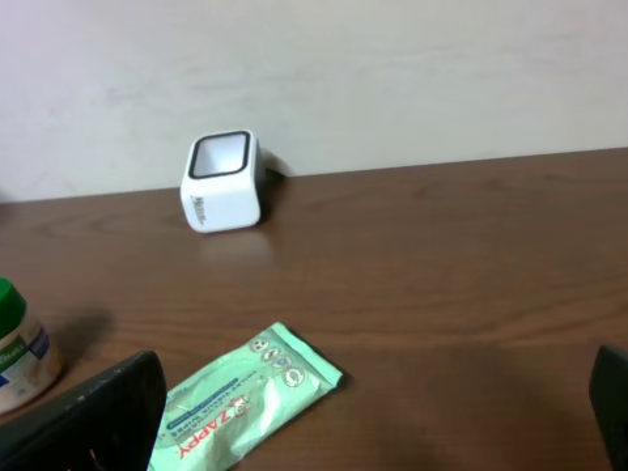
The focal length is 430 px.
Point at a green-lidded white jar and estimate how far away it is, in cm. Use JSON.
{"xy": [7, 352], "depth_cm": 29.3}
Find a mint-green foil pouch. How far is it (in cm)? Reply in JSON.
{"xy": [251, 390], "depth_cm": 27.3}
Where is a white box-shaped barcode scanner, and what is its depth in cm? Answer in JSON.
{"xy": [225, 170], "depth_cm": 50.1}
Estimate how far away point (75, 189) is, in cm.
66.7
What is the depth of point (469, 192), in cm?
51.9
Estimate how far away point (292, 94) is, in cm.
56.3
